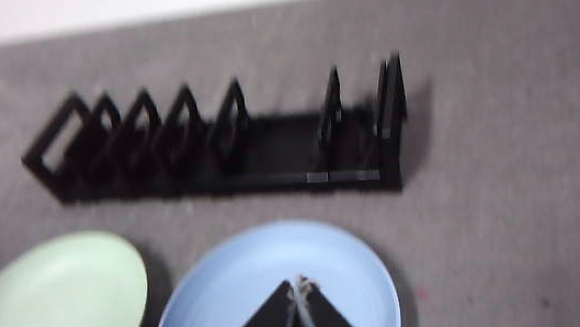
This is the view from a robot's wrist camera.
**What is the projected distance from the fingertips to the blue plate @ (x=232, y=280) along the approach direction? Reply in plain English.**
The approach depth from the fingertips to the blue plate is about 0.286 metres.

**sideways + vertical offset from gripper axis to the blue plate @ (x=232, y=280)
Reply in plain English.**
The alignment correction needed for the blue plate @ (x=232, y=280) in the tool frame is 0.063 metres left and 0.167 metres down.

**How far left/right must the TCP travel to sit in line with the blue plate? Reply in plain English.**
The lateral offset of the blue plate from the gripper fingertips is 0.063 metres left.

